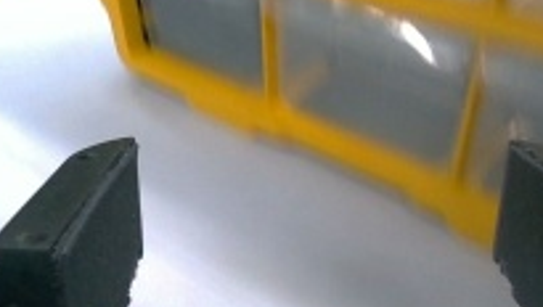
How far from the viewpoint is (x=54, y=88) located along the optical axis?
1.401ft

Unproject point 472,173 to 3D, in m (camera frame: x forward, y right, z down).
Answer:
(0.288, 0.100, 0.010)

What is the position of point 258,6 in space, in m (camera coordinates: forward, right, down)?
(0.316, -0.007, -0.081)

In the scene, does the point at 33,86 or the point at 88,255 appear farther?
the point at 33,86

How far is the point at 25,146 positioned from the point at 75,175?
1.039 feet

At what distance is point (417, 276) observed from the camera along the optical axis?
285 millimetres

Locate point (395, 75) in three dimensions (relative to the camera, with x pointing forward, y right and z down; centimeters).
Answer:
(29.1, 6.3, -3.9)

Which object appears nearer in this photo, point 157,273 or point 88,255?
point 88,255

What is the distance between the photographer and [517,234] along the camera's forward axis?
0.320 ft

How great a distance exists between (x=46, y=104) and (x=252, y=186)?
0.578 feet

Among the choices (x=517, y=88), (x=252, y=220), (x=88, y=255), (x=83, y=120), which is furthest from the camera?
(x=83, y=120)

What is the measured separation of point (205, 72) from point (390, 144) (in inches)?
5.51

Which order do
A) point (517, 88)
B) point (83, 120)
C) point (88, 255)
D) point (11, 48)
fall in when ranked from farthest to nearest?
point (11, 48), point (83, 120), point (517, 88), point (88, 255)

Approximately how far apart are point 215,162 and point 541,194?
0.903 feet

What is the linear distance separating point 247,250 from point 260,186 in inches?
1.89

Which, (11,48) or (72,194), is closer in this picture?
(72,194)

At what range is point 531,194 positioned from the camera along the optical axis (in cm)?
9.3

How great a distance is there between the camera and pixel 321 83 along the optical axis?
32.6cm

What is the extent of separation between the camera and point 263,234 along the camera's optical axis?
1.014ft

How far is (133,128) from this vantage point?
385mm

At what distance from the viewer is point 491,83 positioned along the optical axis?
25.5 cm

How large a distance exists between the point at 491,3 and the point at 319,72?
0.11m

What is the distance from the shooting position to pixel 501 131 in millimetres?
267
